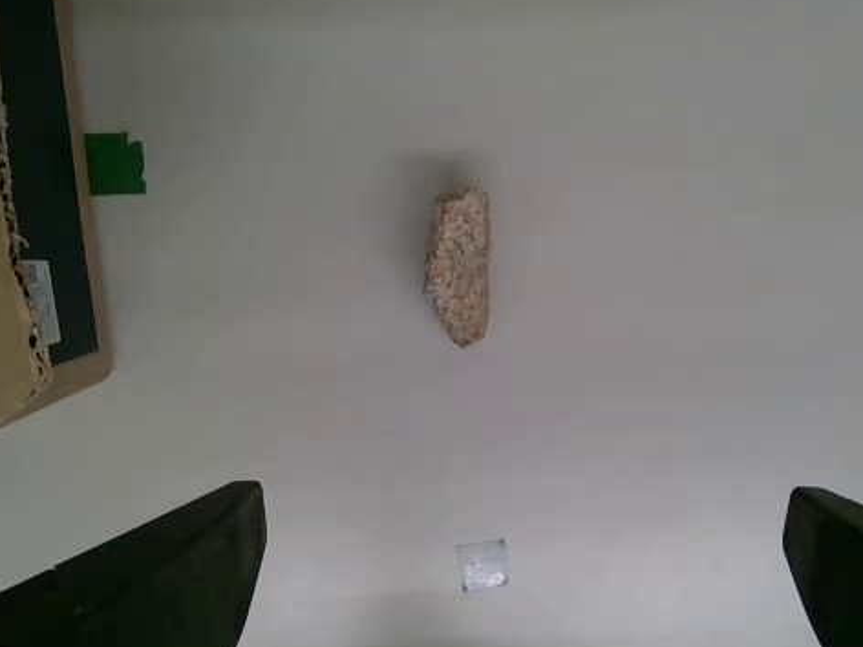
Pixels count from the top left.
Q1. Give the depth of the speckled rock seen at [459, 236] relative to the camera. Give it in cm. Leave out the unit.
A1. 28.9

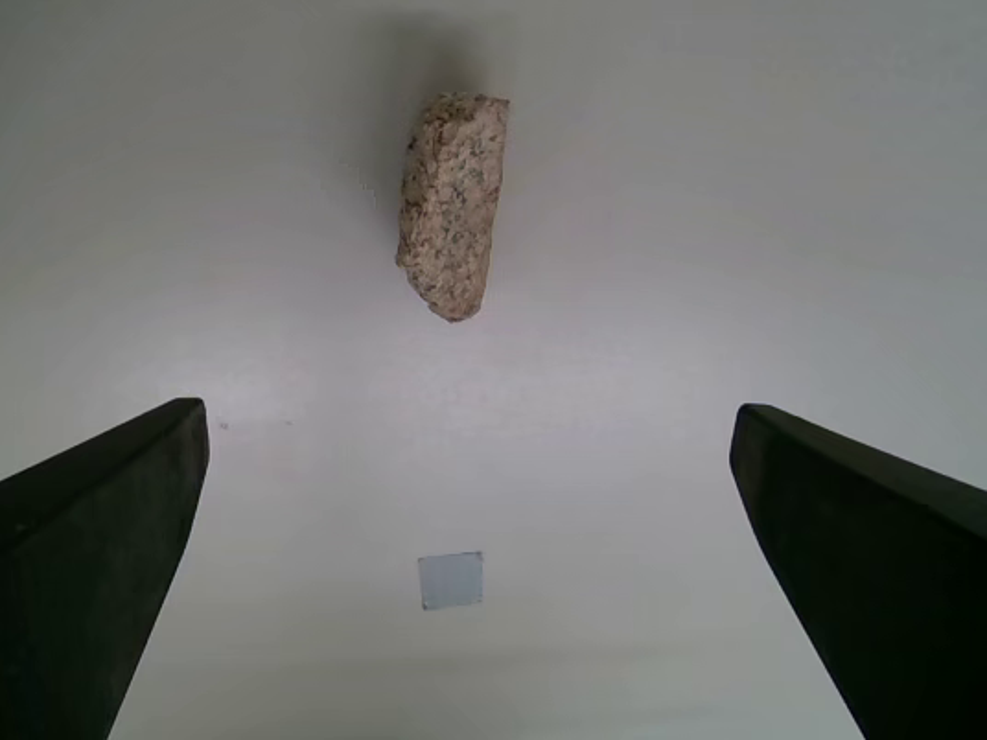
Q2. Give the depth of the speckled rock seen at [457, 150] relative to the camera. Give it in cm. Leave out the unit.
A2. 17.5

